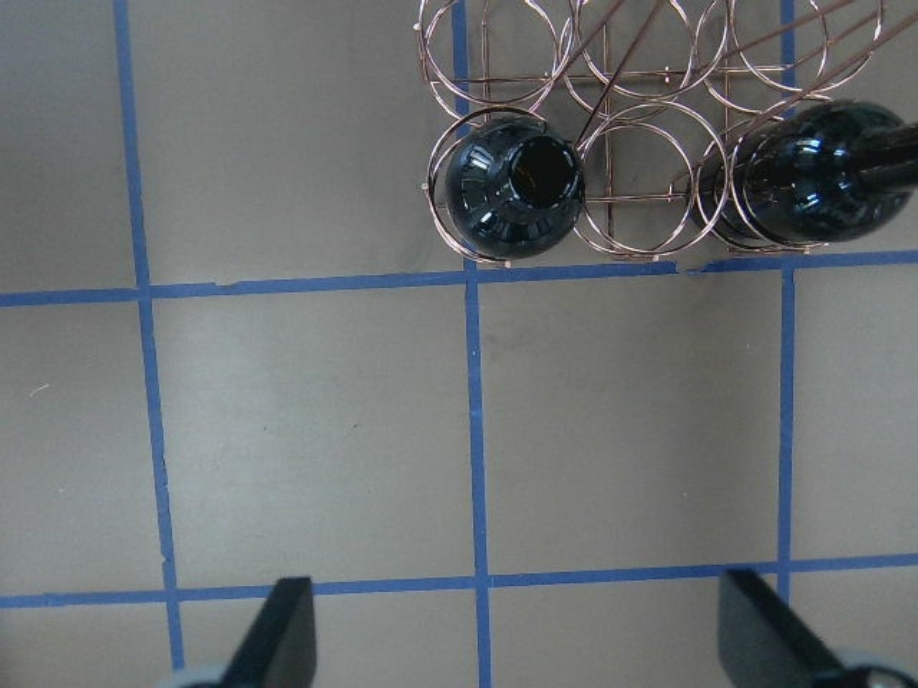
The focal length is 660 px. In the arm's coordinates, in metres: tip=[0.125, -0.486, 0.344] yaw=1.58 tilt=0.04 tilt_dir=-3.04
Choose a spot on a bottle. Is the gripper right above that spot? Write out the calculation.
Bottle: at (826, 175)
Spot straight below the gripper: (481, 395)
Error right in the picture: about 0.163 m
Error up in the picture: about 0.129 m
Picture right, in the arm's axes = (cos(yaw), sin(yaw)) = (cos(1.58), sin(1.58)) = (-0.009, 1.000)
Picture up, in the arm's axes = (-sin(yaw), cos(yaw)) = (-1.000, -0.009)
Move = error right * picture right + error up * picture up = 0.163 * (-0.009, 1.000) + 0.129 * (-1.000, -0.009) = (-0.130, 0.162) m
Target = tip + move = (0.125, -0.486) + (-0.130, 0.162) = (-0.005, -0.324) m
Distance to move = sqrt((-0.130)^2 + 0.162^2) = 0.208 m
Lined up (within 0.02 m)? 0.208 >= 0.02, so no
